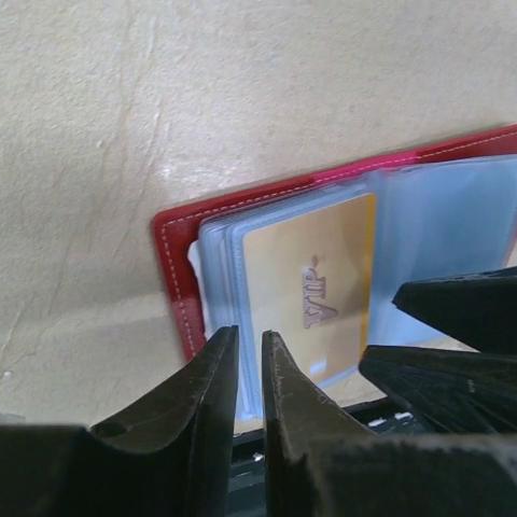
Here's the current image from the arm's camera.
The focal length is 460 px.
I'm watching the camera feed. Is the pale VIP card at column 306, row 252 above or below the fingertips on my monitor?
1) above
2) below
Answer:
1
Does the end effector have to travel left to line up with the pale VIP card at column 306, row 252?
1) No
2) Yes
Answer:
1
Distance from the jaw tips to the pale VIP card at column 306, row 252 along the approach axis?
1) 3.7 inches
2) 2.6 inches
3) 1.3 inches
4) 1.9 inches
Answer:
3
